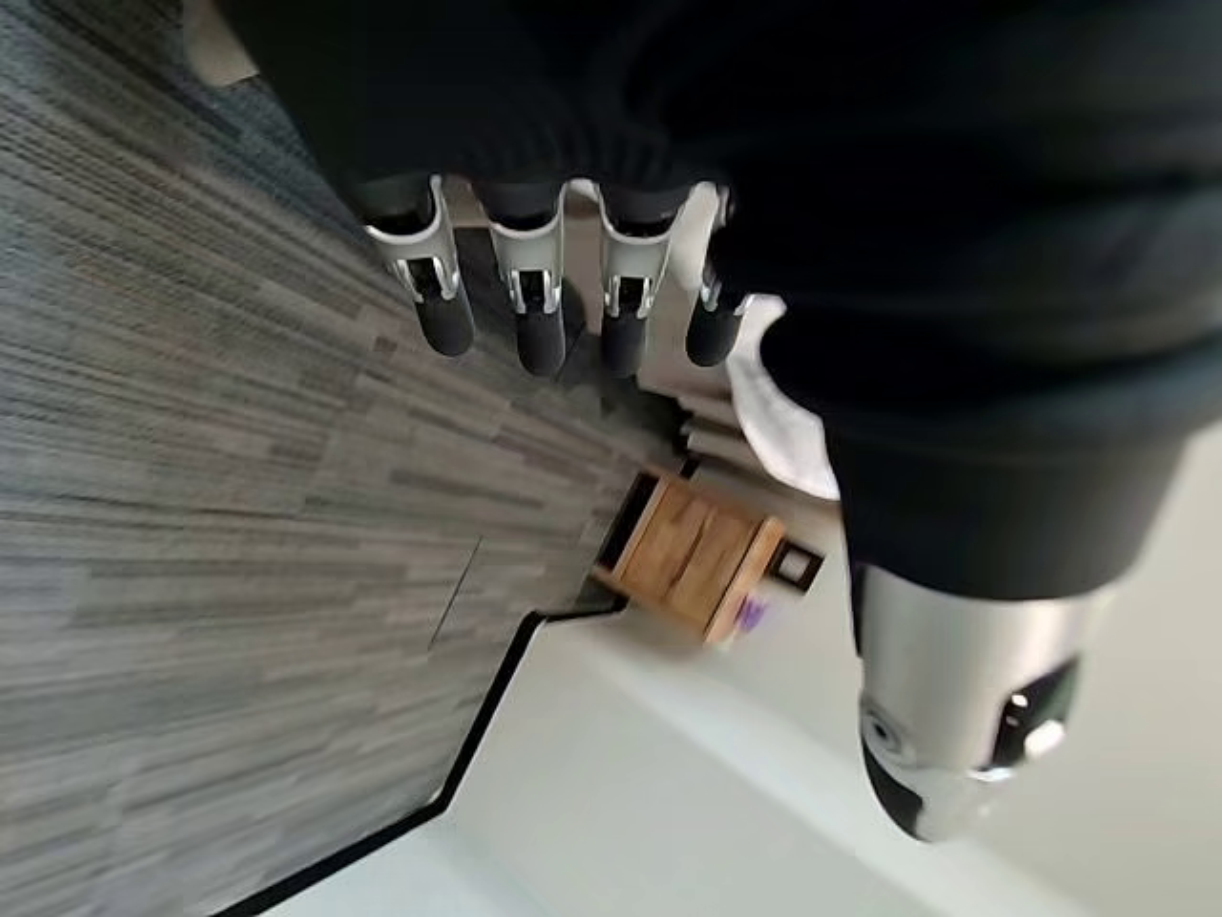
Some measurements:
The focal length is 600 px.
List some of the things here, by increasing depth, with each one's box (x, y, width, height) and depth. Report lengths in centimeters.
- wooden nightstand: [592, 466, 193, 176], 171.0 cm
- black picture frame: [766, 539, 59, 53], 188.1 cm

